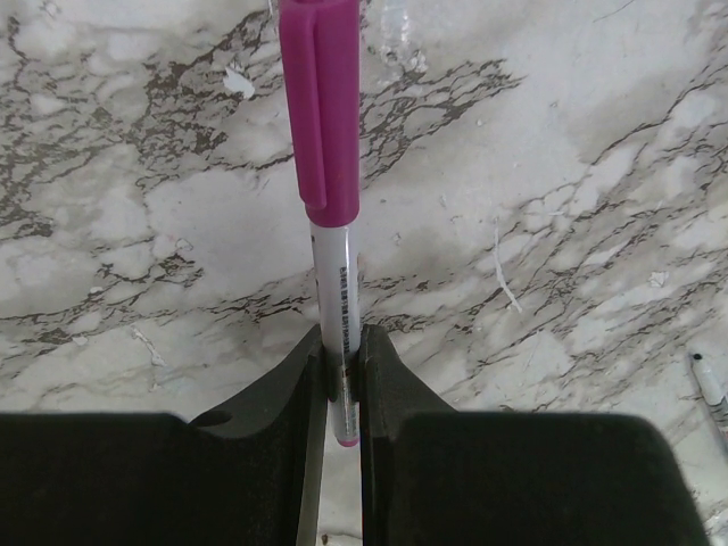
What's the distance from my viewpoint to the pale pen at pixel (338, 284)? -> 10 centimeters from the camera.
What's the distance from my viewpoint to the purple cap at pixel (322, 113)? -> 7 centimeters from the camera.
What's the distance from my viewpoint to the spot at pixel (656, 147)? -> 18 centimeters from the camera.
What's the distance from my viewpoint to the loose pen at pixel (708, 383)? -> 23 centimeters from the camera.
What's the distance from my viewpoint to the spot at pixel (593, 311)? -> 19 centimeters from the camera.
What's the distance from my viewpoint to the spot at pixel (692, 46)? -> 17 centimeters from the camera.
